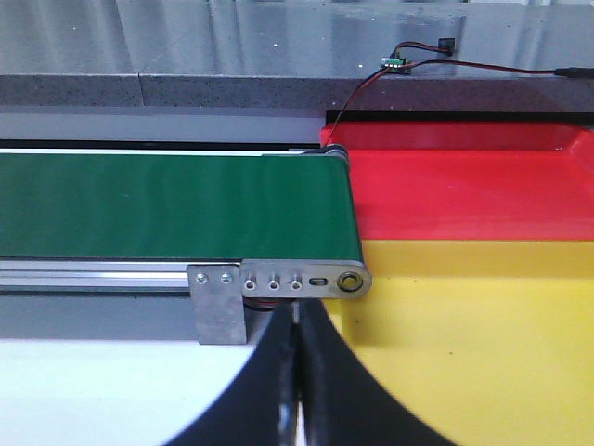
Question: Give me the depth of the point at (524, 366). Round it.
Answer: Approximately 0.30 metres.

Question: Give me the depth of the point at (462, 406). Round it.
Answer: Approximately 0.27 metres.

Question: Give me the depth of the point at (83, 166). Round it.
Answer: Approximately 0.39 metres.

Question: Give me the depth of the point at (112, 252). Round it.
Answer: Approximately 0.29 metres.

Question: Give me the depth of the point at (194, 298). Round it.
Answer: Approximately 0.30 metres.

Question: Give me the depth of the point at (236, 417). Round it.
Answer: Approximately 0.07 metres.

